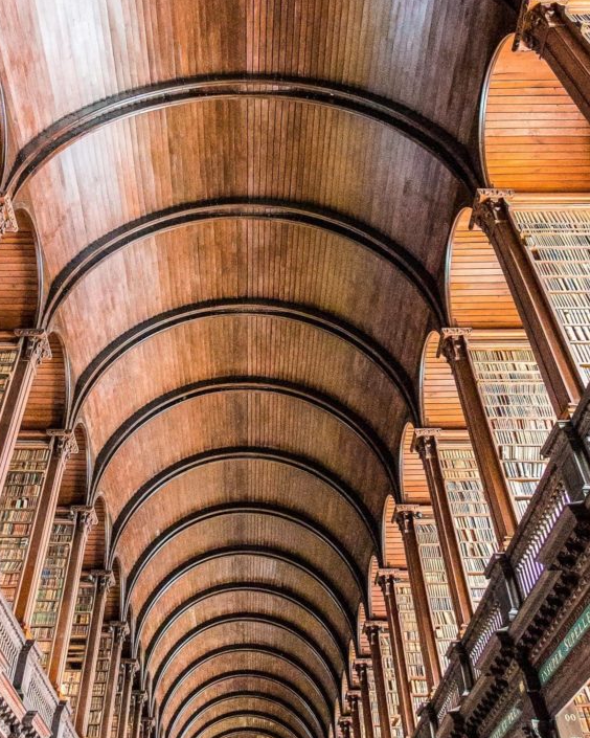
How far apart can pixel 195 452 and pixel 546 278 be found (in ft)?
41.8

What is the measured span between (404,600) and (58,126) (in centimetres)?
1194

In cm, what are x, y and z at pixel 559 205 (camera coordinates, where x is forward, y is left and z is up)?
(985, -330, 204)

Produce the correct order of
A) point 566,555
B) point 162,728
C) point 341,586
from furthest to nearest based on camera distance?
point 162,728 → point 341,586 → point 566,555

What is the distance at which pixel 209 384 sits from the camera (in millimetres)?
17860

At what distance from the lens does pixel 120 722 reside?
717 inches

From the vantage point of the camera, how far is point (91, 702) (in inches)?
619

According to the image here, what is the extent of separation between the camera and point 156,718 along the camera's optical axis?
24251mm

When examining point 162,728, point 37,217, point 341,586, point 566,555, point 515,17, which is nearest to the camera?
point 566,555

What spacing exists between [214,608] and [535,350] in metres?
20.6

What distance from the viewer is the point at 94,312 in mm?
14037

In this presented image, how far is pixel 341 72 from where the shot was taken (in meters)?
12.1

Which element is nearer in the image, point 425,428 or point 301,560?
point 425,428

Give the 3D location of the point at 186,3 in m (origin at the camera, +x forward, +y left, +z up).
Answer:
(11.21, 1.59, 5.32)

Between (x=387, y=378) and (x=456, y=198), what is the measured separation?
4849 mm

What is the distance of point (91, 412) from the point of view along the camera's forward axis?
15305 mm

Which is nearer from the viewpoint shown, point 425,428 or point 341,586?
point 425,428

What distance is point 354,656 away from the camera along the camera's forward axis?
21787 millimetres

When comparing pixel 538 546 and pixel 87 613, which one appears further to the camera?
pixel 87 613

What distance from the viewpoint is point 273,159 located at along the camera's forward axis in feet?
44.9

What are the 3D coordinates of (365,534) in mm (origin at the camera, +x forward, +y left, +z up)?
(19103, -1763, -4160)

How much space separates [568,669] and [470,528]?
4654 mm

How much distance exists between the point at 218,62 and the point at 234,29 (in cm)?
56
